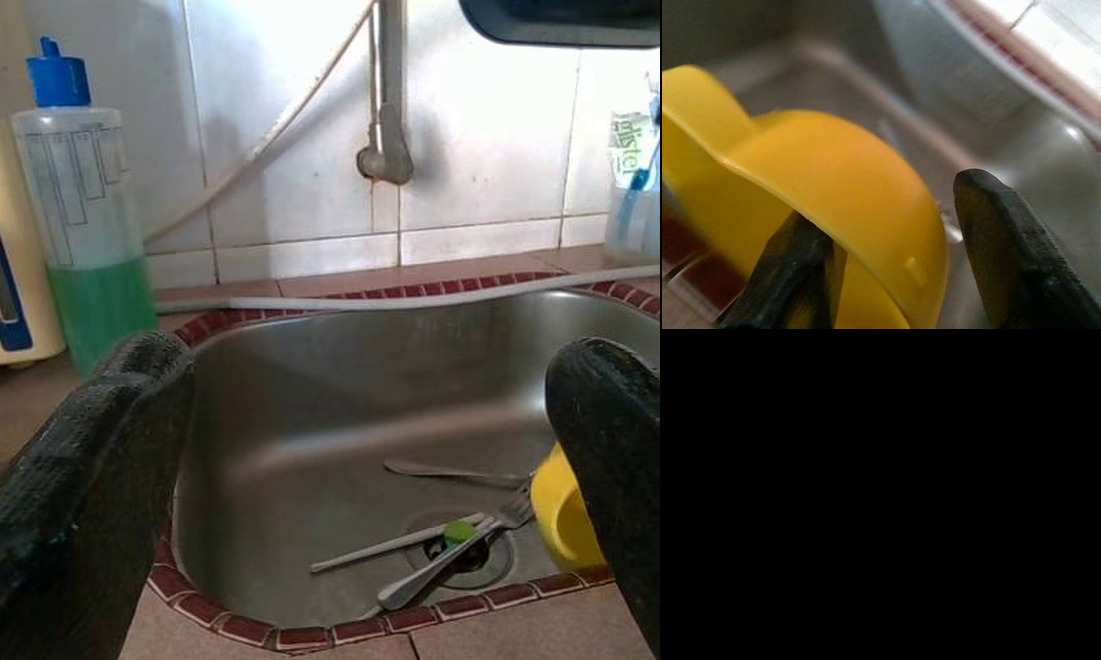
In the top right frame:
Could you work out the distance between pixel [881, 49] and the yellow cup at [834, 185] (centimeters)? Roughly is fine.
32 cm

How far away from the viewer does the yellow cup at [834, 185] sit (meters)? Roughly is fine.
0.07 m

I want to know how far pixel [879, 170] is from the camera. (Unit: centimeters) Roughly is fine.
8 cm

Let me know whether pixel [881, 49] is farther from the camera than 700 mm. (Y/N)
N

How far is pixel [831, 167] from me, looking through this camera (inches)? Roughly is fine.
3 in

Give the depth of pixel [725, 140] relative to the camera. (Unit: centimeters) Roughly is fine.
6 cm

